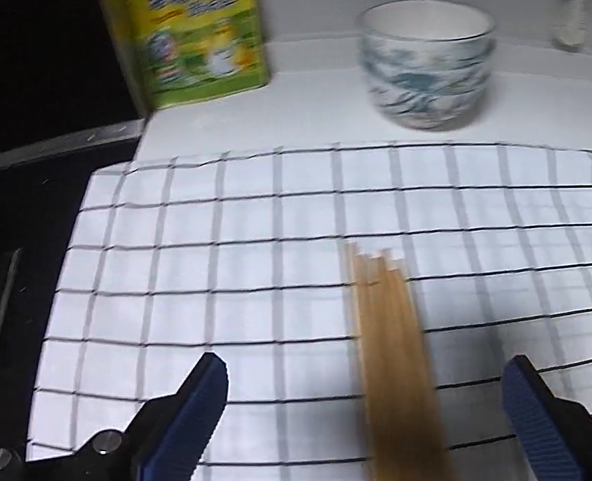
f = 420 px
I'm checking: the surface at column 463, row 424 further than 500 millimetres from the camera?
No
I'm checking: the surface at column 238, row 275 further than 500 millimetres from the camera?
No
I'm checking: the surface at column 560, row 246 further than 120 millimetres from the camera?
Yes
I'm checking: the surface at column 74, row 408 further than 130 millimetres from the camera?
Yes
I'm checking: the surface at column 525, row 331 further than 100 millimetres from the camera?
Yes
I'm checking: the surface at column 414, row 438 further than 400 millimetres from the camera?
No
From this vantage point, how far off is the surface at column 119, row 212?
Somewhere near 327 millimetres.
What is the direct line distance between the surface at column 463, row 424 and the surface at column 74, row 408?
Roughly 254 millimetres in a straight line.
